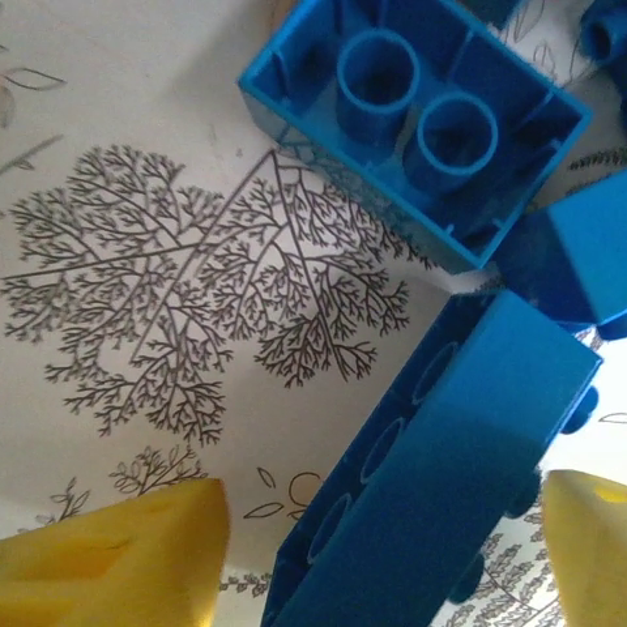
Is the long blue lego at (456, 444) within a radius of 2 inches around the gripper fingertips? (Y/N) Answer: Y
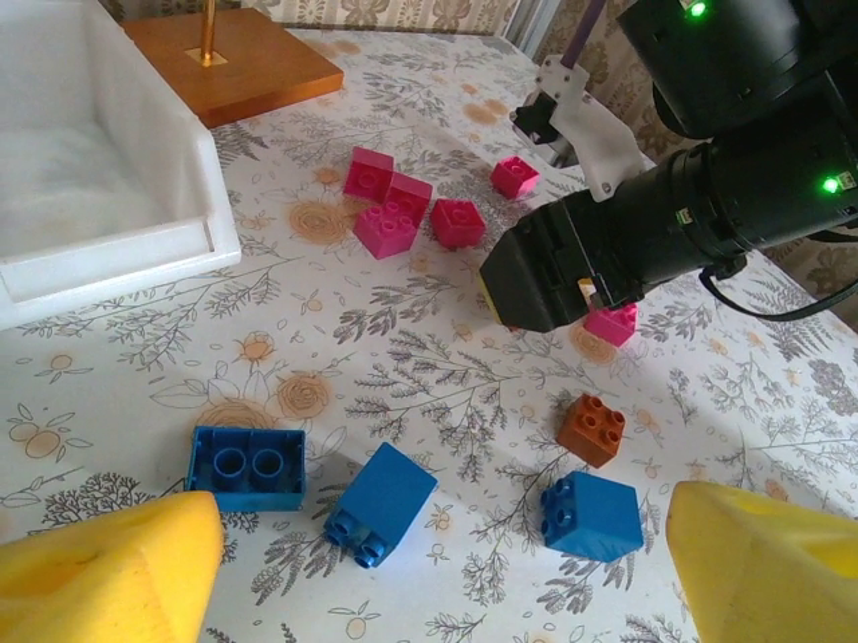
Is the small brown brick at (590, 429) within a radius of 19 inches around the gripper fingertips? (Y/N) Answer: Y
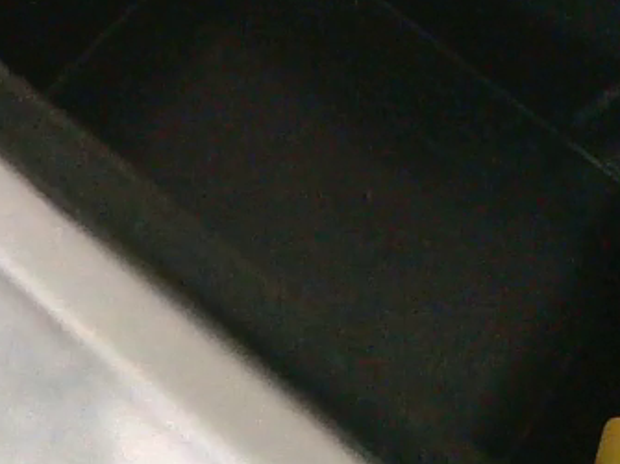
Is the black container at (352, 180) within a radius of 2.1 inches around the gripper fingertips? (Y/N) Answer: N
